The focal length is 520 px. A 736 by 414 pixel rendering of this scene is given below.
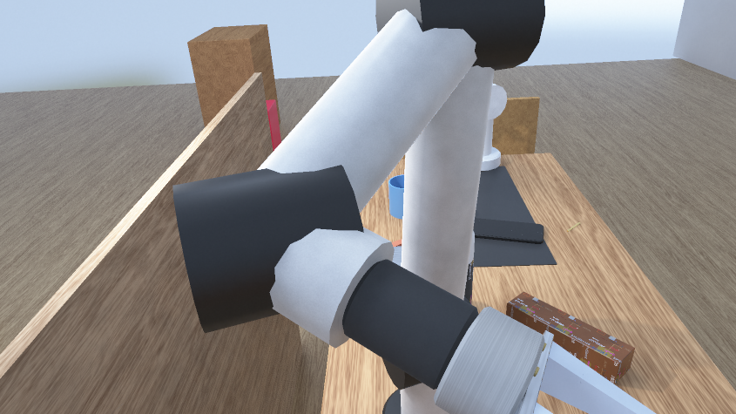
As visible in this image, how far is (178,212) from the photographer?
0.920ft

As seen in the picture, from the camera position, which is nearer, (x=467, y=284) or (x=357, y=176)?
(x=357, y=176)

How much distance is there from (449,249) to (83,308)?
398 millimetres

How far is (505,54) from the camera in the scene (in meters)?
0.394

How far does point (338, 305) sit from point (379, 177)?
0.325ft

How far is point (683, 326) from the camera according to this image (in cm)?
84.2

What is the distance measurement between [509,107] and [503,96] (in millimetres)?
321

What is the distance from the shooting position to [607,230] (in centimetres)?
111.2

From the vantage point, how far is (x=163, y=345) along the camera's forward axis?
0.757m

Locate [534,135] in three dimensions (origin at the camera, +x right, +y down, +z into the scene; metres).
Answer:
(0.534, -0.229, 1.683)

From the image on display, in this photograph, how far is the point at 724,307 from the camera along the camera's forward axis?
1.978 metres

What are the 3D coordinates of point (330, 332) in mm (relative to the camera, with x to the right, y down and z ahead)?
(-20, 67, 281)

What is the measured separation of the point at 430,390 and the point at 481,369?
1.263ft

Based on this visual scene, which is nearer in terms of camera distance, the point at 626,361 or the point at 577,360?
the point at 577,360

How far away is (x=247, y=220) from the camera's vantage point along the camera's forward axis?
0.930ft

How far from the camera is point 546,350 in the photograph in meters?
0.296

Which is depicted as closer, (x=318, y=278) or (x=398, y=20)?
(x=318, y=278)
